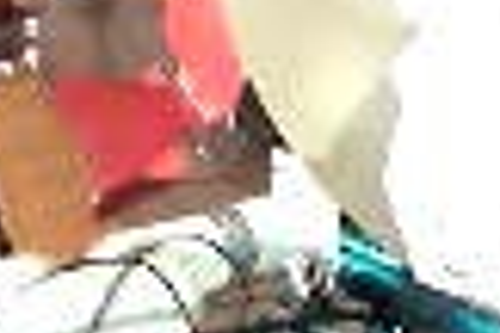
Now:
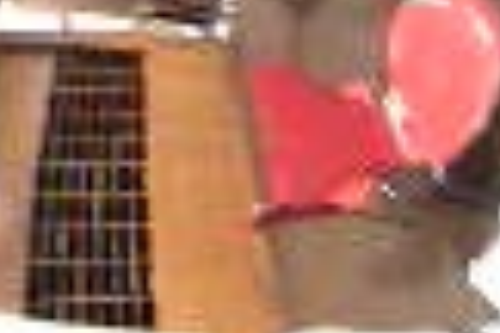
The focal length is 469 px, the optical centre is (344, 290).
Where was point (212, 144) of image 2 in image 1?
[50, 167]
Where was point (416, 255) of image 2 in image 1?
hidden
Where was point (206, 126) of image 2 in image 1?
[39, 152]
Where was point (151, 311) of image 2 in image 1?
out of view
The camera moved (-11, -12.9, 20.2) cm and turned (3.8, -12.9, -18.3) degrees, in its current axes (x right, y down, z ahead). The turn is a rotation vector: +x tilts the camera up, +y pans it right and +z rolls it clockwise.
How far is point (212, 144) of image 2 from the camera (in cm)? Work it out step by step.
Match in image 1: (50, 167)
Lens distortion: too large to triangulate
Estimated depth ~ 374.7 cm
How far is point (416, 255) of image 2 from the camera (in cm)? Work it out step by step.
Match in image 1: hidden, so can't triangulate
Estimated depth ~ 196.6 cm
